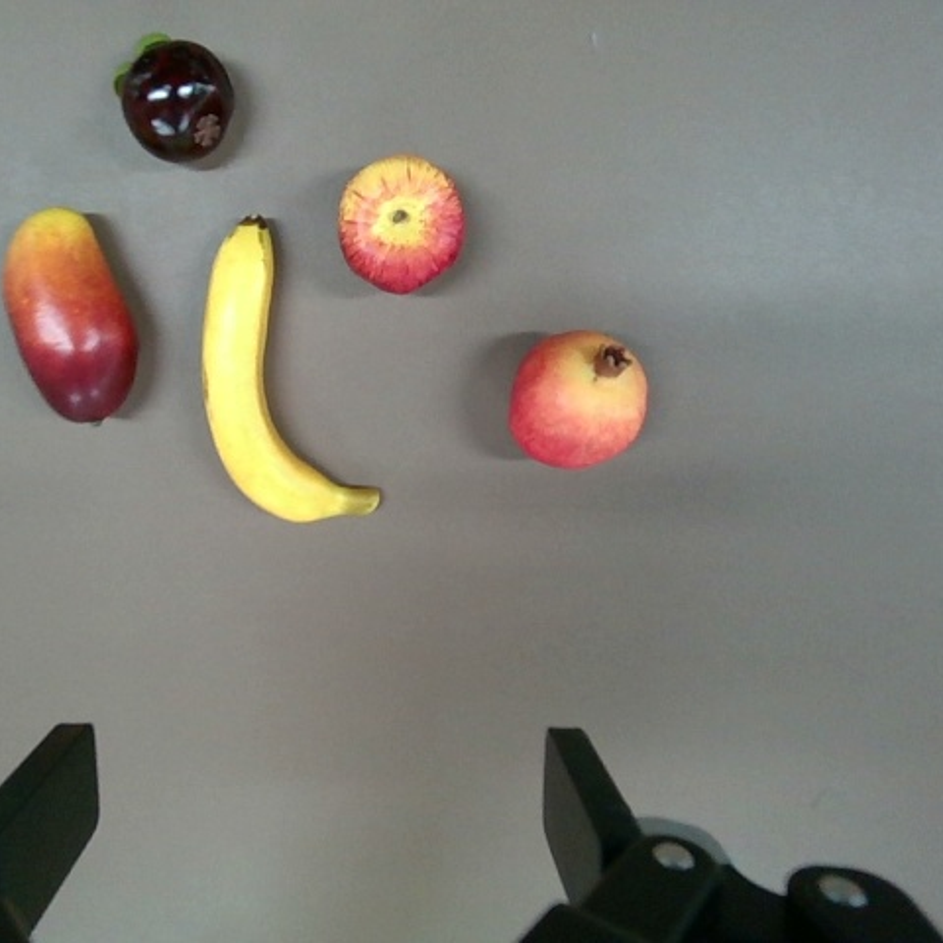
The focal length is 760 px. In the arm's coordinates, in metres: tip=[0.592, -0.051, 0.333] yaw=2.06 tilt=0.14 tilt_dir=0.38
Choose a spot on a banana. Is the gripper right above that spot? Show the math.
Banana: at (276, 480)
Spot straight below the gripper: (359, 459)
Gap right in the picture: about -0.050 m
Gap up in the picture: about -0.005 m
Picture right, in the arm's axes = (cos(yaw), sin(yaw)) = (cos(2.06), sin(2.06)) = (-0.470, 0.883)
Picture up, in the arm's axes = (-sin(yaw), cos(yaw)) = (-0.883, -0.470)
Move = gap right * picture right + gap up * picture up = -0.050 * (-0.470, 0.883) + (-0.005) * (-0.883, -0.470) = (0.028, -0.042) m
Target = tip + move = (0.592, -0.051) + (0.028, -0.042) = (0.620, -0.093) m
Distance to move = sqrt(0.028^2 + (-0.042)^2) = 0.050 m
Lined up (within 0.02 m)? 0.050 >= 0.02, so no
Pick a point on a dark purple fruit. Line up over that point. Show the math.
Dark purple fruit: at (175, 89)
Spot straight below the gripper: (359, 459)
Gap right in the picture: about -0.091 m
Gap up in the picture: about 0.210 m
Picture right, in the arm's axes = (cos(yaw), sin(yaw)) = (cos(2.06), sin(2.06)) = (-0.470, 0.883)
Picture up, in the arm's axes = (-sin(yaw), cos(yaw)) = (-0.883, -0.470)
Move = gap right * picture right + gap up * picture up = -0.091 * (-0.470, 0.883) + 0.210 * (-0.883, -0.470) = (-0.143, -0.179) m
Target = tip + move = (0.592, -0.051) + (-0.143, -0.179) = (0.449, -0.230) m
Distance to move = sqrt((-0.143)^2 + (-0.179)^2) = 0.229 m
Lined up already (within 0.02 m)? 0.229 >= 0.02, so no
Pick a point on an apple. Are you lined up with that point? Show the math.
Apple: at (582, 391)
Spot straight below the gripper: (359, 459)
Gap right in the picture: about 0.123 m
Gap up in the picture: about 0.051 m
Picture right, in the arm's axes = (cos(yaw), sin(yaw)) = (cos(2.06), sin(2.06)) = (-0.470, 0.883)
Picture up, in the arm's axes = (-sin(yaw), cos(yaw)) = (-0.883, -0.470)
Move = gap right * picture right + gap up * picture up = 0.123 * (-0.470, 0.883) + 0.051 * (-0.883, -0.470) = (-0.103, 0.085) m
Target = tip + move = (0.592, -0.051) + (-0.103, 0.085) = (0.489, 0.034) m
Distance to move = sqrt((-0.103)^2 + 0.085^2) = 0.134 m
Lined up (within 0.02 m)? 0.134 >= 0.02, so no
